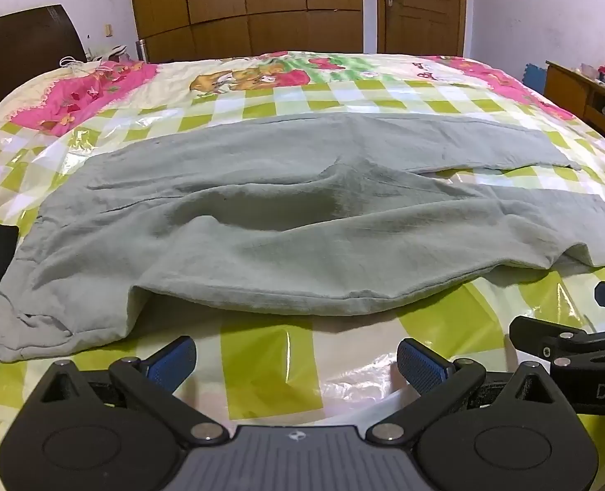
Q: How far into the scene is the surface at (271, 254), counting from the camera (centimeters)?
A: It's about 22.5 cm away.
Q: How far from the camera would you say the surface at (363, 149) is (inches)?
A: Around 13.8 in.
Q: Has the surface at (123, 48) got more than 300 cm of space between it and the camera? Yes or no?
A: no
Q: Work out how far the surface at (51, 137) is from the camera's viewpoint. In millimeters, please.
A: Maybe 512 mm.
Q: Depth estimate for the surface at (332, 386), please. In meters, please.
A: About 0.157 m from the camera.
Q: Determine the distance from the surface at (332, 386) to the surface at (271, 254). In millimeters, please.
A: They're about 106 mm apart.
